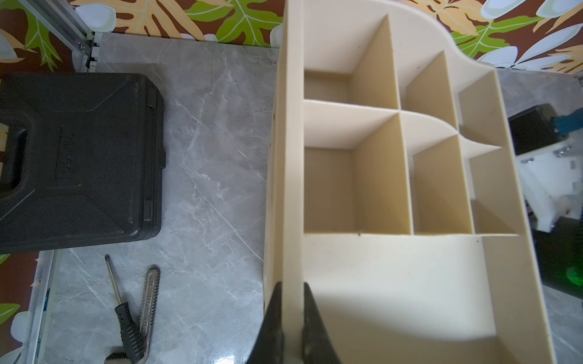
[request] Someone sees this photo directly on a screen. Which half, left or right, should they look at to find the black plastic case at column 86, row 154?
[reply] left
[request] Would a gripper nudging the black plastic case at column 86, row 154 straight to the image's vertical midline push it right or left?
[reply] right
